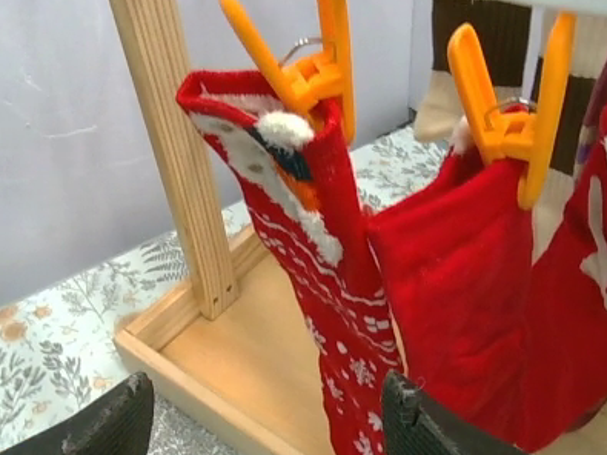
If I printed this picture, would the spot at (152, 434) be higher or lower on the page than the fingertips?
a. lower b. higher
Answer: a. lower
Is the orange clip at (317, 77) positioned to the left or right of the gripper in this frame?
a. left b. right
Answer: b. right
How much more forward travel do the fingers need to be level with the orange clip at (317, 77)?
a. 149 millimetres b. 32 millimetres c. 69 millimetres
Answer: c. 69 millimetres
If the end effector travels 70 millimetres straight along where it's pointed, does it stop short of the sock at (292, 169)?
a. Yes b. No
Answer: b. No
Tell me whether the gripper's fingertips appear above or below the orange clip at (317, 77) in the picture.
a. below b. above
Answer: a. below
